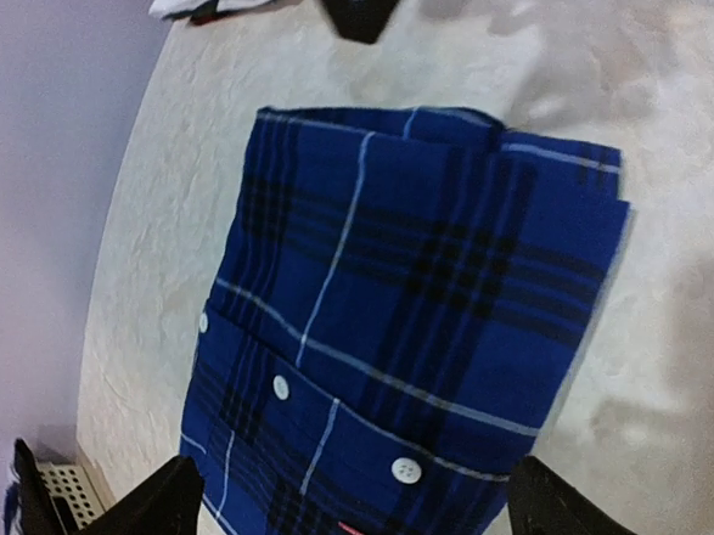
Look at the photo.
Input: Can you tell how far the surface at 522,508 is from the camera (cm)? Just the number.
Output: 8
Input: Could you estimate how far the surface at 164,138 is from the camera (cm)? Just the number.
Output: 39
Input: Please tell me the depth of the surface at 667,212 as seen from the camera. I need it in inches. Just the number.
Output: 6
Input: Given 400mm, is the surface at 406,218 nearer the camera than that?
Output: yes
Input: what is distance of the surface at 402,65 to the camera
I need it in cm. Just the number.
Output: 24
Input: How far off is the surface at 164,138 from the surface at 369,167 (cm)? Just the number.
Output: 31
